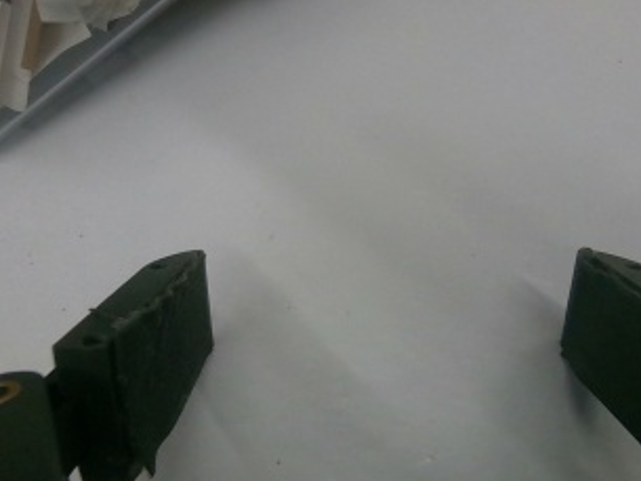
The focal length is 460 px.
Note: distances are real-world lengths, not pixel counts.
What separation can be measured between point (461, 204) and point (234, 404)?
0.07 metres

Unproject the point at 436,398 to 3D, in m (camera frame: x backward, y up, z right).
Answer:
(-0.094, -0.033, 0.024)

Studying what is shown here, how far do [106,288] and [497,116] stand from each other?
0.376ft

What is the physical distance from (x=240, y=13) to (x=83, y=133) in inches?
2.61

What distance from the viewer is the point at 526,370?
9.6 centimetres

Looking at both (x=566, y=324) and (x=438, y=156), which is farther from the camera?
(x=438, y=156)

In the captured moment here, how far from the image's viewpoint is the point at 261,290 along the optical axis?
0.355 ft

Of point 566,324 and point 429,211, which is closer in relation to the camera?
point 566,324

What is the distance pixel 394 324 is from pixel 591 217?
0.06 meters

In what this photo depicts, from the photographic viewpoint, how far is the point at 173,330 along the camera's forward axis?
75 millimetres

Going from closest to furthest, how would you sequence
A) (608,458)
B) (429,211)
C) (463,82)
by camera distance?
(608,458)
(429,211)
(463,82)

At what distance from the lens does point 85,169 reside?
128 mm

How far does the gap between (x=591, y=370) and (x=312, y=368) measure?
0.178 ft

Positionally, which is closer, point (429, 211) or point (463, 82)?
point (429, 211)

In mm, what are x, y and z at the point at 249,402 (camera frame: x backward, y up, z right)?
(-96, -34, -15)

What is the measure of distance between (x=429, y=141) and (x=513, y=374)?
0.216 ft

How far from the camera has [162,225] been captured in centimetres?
11.8

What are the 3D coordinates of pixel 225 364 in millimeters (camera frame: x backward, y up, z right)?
(-100, -27, -20)

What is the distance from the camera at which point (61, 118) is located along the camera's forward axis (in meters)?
0.14

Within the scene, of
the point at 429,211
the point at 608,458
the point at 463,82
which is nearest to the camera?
the point at 608,458

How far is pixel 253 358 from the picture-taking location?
0.330ft

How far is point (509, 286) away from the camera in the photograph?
0.345 feet

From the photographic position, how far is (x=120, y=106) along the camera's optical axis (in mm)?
139
